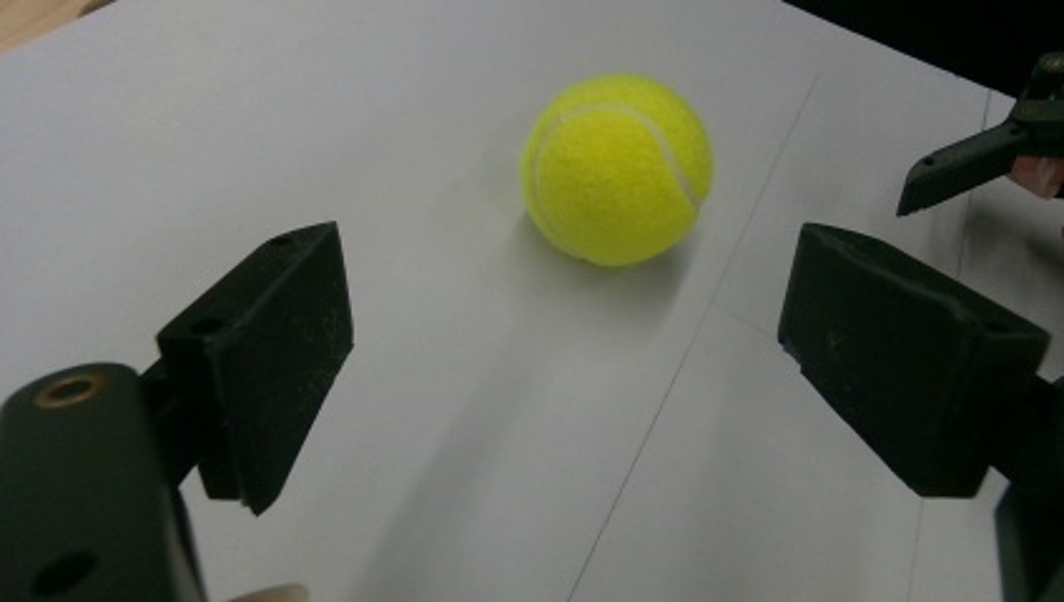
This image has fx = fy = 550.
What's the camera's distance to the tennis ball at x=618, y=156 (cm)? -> 17 centimetres
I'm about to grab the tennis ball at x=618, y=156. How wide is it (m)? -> 0.06 metres
